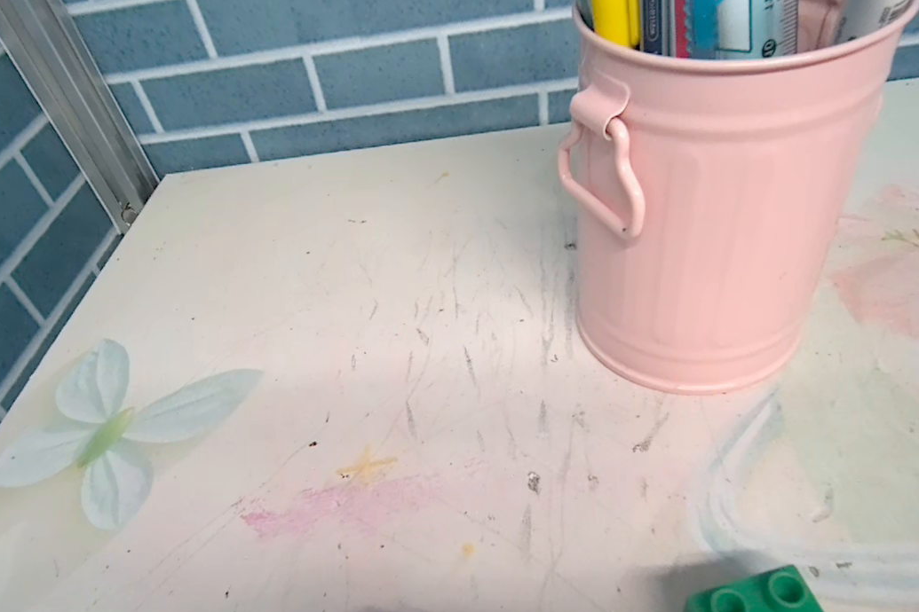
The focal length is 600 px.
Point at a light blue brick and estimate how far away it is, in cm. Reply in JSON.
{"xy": [377, 74], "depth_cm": 41.3}
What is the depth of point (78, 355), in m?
0.32
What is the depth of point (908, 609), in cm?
17.4
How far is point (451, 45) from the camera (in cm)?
39.5
